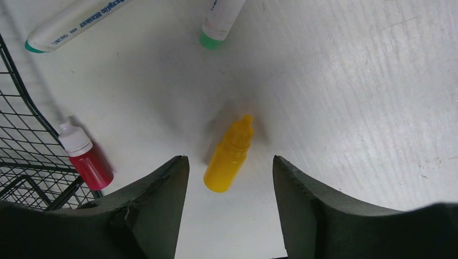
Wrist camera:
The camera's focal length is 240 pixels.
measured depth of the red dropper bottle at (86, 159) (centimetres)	17.5
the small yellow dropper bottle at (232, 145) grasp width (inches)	0.8
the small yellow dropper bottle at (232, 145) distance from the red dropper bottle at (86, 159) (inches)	4.5
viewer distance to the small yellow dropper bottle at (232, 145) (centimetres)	14.4
